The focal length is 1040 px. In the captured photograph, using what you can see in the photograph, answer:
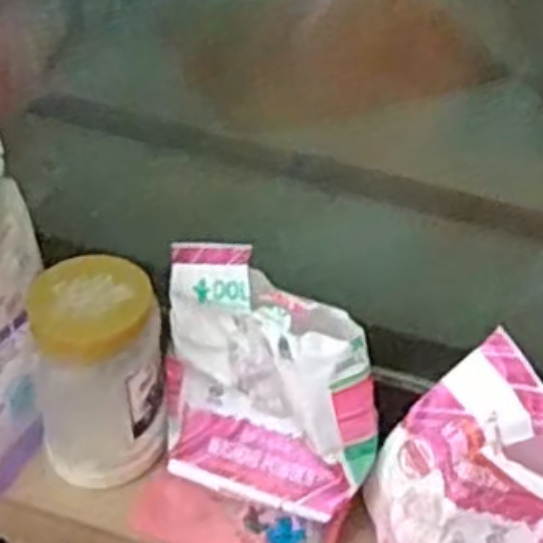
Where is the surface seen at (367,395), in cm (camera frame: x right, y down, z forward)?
(7.3, 9.3, 78.6)

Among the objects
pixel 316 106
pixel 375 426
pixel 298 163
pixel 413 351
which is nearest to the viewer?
pixel 375 426

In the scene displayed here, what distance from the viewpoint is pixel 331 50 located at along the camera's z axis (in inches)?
52.84

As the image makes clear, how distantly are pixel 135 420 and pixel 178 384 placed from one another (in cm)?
5.5

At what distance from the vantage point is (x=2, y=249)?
2.714ft

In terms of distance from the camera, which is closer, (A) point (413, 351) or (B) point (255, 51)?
(A) point (413, 351)

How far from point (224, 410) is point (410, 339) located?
166 millimetres

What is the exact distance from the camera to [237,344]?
2.726 ft

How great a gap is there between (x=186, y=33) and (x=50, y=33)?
0.613ft

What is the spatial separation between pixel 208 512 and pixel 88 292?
0.679 ft

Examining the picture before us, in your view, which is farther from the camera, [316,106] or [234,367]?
[316,106]

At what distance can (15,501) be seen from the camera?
0.897 metres

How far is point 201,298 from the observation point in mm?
833

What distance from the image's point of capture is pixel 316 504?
806 millimetres

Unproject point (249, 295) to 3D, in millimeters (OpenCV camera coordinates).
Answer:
(-16, 18, 797)

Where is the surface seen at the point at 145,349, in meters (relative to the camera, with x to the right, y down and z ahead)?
(-0.099, 0.062, 0.848)

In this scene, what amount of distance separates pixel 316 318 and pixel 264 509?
16.4 cm

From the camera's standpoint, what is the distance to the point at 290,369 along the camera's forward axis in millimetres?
765

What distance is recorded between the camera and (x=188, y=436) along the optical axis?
88.4 centimetres

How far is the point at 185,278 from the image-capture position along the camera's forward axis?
834 mm

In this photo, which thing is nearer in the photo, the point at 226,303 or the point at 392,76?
the point at 226,303

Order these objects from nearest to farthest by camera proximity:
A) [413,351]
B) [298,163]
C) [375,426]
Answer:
[375,426] < [413,351] < [298,163]
